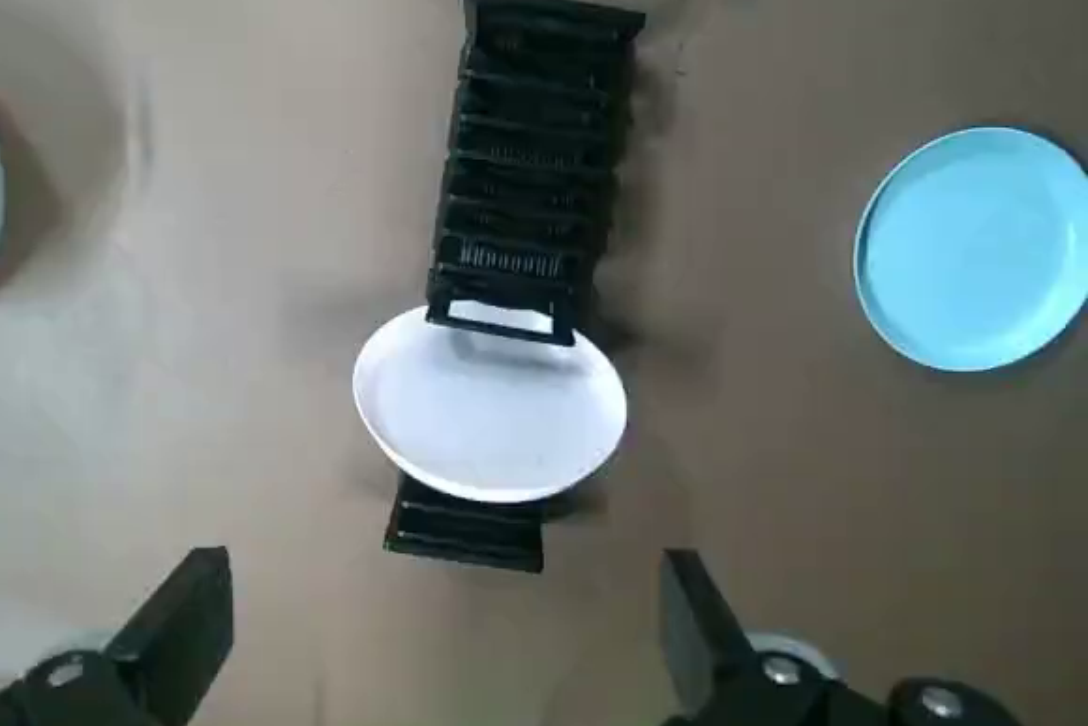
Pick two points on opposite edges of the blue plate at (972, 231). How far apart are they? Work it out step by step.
Real size ≈ 18.5 cm
Opposite edges: (970, 130), (970, 370)
Apparent size = 370 − 130 = 240 px
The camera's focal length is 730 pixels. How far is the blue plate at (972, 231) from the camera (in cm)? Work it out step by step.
Depth = focal length × real size ÷ apparent size = 730 × 18.5 ÷ 240 = 56.3 cm
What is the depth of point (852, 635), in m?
0.62
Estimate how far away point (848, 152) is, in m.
0.55
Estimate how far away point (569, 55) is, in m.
0.52
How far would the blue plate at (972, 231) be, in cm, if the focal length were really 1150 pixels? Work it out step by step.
Depth = focal length × real size ÷ apparent size = 1150 × 18.5 ÷ 240 = 88.6 cm
